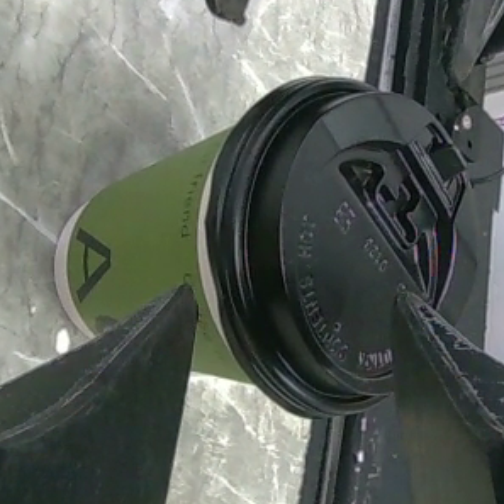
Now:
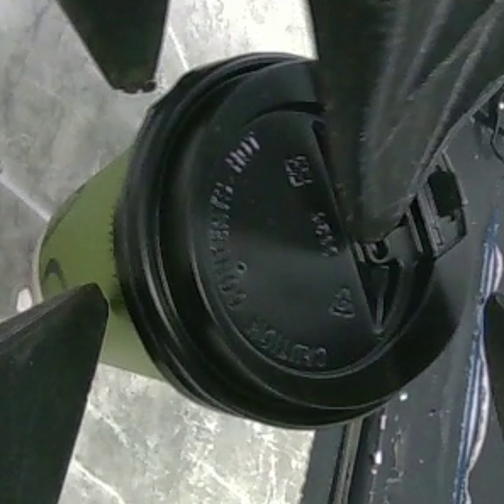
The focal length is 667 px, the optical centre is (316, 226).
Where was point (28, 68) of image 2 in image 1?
[55, 117]
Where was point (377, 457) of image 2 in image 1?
[359, 456]
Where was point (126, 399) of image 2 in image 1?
hidden
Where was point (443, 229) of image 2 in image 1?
moved
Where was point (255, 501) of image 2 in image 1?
out of view
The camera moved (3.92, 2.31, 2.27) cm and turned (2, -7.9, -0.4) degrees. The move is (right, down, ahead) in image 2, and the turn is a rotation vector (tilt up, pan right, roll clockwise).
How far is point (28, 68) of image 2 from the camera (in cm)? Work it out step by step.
In image 1: (55, 117)
Lens distortion: small
Corrected for the turn = (55, 117) rotated by (-2, 7.9, 0.4) degrees = (158, 143)
Disparity in x = 158 - 28 = 130 px
Pixels from centre = 158 - 316 = -158 px
Depth = (focal length · move right - pixels from centre · move ahead) / disparity = (667 · 3.92 - (-158) · 2.27) / 130 = (2614.64 - (-358.66)) / 130 = 2973.3 / 130 = 22.9 cm
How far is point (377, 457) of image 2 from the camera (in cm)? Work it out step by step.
In image 1: (359, 456)
Lens distortion: small
Corrected for the turn = (359, 456) rotated by (-2, 7.9, 0.4) degrees = (452, 488)
Disparity in x = 452 - 377 = 75 px
Pixels from centre = 452 - 316 = 136 px
Depth = (focal length · move right - pixels from centre · move ahead) / disparity = (667 · 3.92 - 136 · 2.27) / 75 = (2614.64 - 308.72) / 75 = 2305.92 / 75 = 30.7 cm
